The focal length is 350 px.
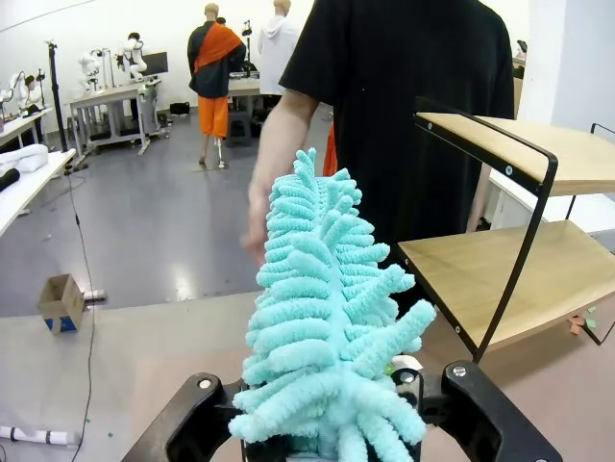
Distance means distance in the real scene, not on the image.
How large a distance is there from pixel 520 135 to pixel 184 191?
122.97 inches

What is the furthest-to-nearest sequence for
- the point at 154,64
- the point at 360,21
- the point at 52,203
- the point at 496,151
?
the point at 154,64
the point at 52,203
the point at 360,21
the point at 496,151

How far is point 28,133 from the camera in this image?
10.913 feet

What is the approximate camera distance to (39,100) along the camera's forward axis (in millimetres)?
3929

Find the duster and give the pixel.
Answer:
(321, 319)

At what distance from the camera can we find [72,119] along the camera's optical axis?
3879 millimetres

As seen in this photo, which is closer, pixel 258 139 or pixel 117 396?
pixel 117 396

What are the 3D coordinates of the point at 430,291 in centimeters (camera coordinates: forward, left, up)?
(39.9, -13.8, -5.1)

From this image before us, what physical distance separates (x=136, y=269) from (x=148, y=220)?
65.9 cm

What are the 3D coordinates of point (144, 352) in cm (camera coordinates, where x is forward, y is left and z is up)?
(153.1, 84.8, -51.9)

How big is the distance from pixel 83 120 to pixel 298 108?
5101 millimetres

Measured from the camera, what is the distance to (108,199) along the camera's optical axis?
2928 mm

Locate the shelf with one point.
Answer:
(501,278)

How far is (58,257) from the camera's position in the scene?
7.057ft

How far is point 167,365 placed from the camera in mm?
465

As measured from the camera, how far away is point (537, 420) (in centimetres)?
38.6

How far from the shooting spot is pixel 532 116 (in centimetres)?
166.7

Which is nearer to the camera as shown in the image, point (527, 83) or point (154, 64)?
point (527, 83)

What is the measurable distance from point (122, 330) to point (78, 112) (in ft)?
13.12
